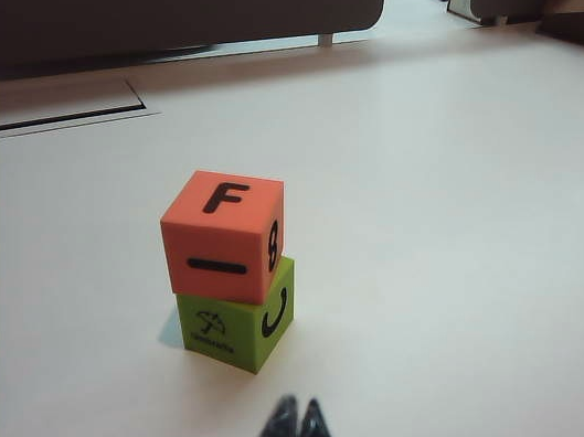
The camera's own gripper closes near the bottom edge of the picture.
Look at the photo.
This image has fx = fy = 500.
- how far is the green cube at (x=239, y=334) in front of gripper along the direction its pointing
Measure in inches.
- 6in more.
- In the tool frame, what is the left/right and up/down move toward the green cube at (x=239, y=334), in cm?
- Go 6cm left and 12cm down.
